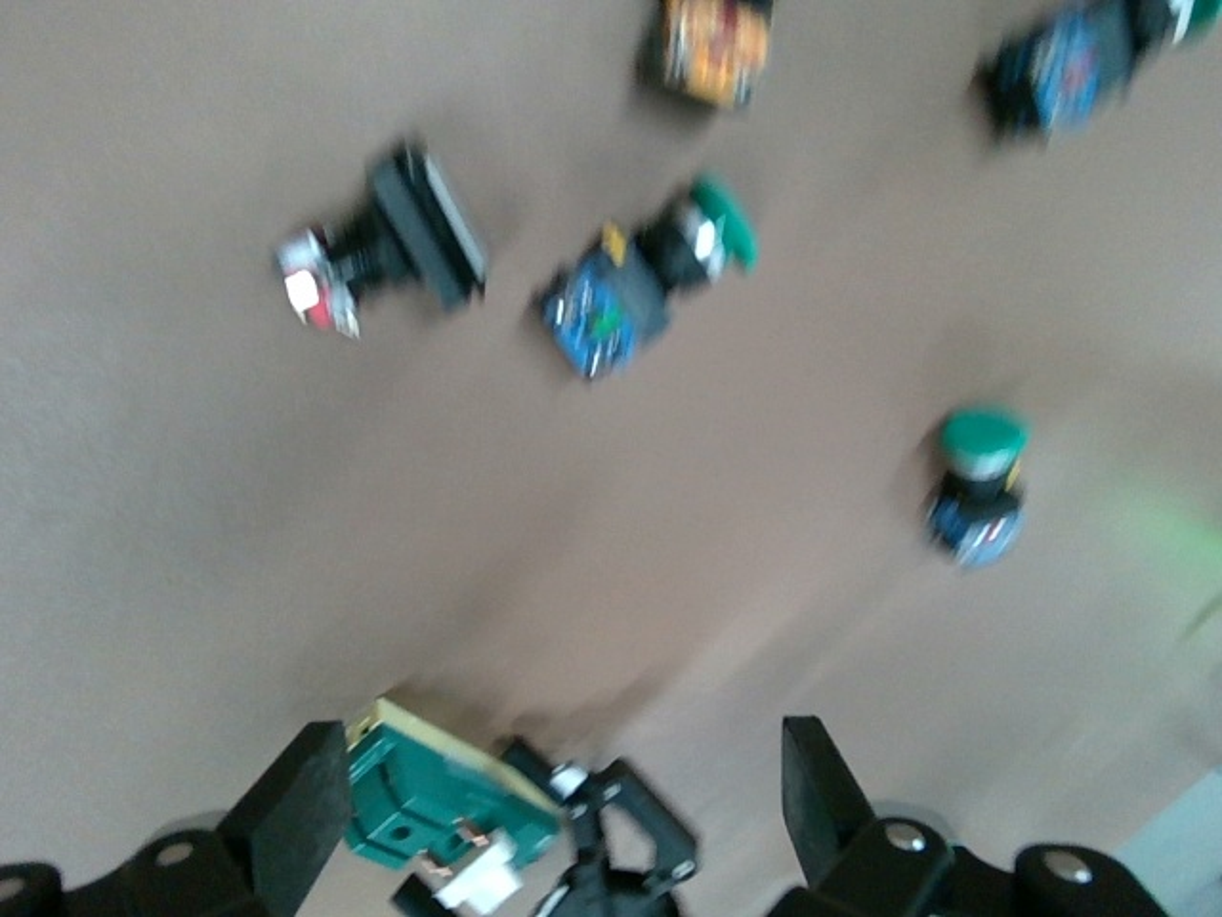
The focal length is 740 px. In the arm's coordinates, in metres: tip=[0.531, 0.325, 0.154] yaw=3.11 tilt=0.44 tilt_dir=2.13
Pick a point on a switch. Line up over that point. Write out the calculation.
Switch: pixel (430, 803)
Spot straight below the gripper: (485, 438)
Error right in the picture ≈ -0.042 m
Error up in the picture ≈ -0.149 m
Picture right, in the arm's axes = (cos(yaw), sin(yaw)) = (cos(3.11), sin(3.11)) = (-1.000, 0.032)
Picture up, in the arm's axes = (-sin(yaw), cos(yaw)) = (-0.032, -1.000)
Move = error right × picture right + error up × picture up = -0.042 × (-1.000, 0.032) + (-0.149) × (-0.032, -1.000) = (0.047, 0.148) m
Target = tip + move = (0.531, 0.325) + (0.047, 0.148) = (0.578, 0.473) m
Distance to move = √(0.047² + 0.148²) = 0.155 m
Already lined up (within 0.02 m)? 0.155 ≥ 0.02, so no
